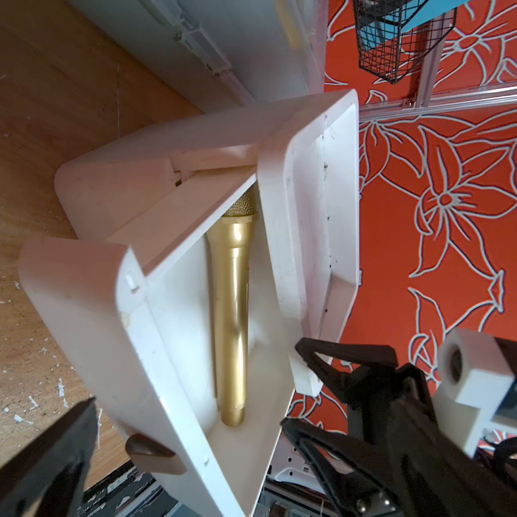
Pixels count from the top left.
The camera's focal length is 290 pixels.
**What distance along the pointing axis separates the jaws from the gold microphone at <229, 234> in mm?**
163 millimetres

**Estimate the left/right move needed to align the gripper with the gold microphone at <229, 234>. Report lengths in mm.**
Left 7 millimetres

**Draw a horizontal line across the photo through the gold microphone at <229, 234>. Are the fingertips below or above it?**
Below

